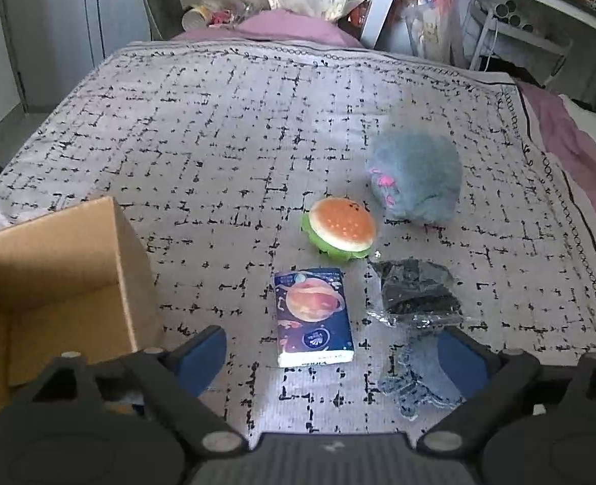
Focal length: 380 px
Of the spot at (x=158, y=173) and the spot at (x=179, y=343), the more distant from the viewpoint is the spot at (x=158, y=173).
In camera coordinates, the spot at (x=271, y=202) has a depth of 36.2 cm.
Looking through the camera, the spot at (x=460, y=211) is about 36.4 cm away.
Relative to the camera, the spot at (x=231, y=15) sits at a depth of 77.5 cm.
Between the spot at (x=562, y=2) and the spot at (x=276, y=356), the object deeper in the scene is the spot at (x=562, y=2).
